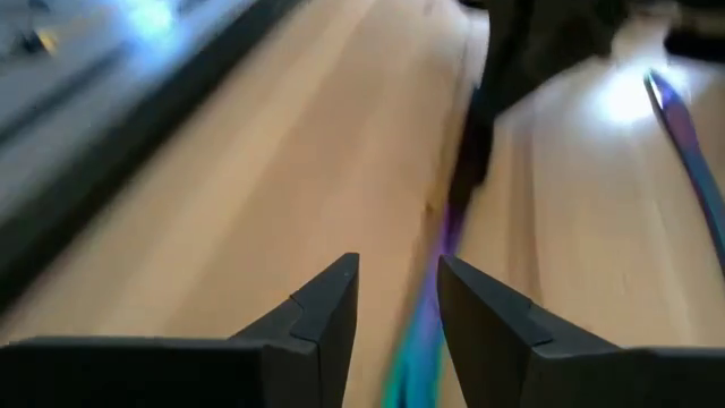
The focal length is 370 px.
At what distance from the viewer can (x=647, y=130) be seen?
10.23 inches

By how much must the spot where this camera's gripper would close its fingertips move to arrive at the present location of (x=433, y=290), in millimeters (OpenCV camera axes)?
(21, 19, 57)

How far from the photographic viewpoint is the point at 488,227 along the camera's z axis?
19.3 centimetres

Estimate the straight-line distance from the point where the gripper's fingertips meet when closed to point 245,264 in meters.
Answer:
0.083

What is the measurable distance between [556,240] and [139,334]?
0.644ft

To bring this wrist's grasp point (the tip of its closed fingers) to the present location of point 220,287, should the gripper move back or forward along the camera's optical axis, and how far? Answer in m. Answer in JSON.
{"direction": "forward", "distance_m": 0.045}

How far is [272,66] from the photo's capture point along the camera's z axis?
25.6 centimetres

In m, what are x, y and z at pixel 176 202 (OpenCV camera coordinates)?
(-0.093, -0.003, 0.178)

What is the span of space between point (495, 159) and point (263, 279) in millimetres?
153

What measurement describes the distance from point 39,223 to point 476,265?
192 millimetres

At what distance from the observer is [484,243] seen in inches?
7.33

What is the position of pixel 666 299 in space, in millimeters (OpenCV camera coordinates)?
(146, 45, 176)

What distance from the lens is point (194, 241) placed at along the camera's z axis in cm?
16.6

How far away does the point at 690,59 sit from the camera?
192 millimetres

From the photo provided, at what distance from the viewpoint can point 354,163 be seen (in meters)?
0.209

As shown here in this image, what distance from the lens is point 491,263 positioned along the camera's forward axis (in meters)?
0.179

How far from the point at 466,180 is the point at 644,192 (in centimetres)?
11.2

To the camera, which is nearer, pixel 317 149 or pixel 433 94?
pixel 317 149

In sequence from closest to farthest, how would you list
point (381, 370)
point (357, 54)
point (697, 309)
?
1. point (381, 370)
2. point (697, 309)
3. point (357, 54)

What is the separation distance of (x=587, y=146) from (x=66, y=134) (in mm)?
311

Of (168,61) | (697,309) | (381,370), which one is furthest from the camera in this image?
(168,61)

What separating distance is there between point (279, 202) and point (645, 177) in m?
0.225

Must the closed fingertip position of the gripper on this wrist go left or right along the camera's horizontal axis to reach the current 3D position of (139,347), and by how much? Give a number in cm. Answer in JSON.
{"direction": "left", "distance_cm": 3.2}

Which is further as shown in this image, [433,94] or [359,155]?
[433,94]

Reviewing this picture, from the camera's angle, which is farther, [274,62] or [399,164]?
[274,62]

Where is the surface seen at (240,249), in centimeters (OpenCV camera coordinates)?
(-5.7, 1.9, 16.7)

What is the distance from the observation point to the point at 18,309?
0.454ft
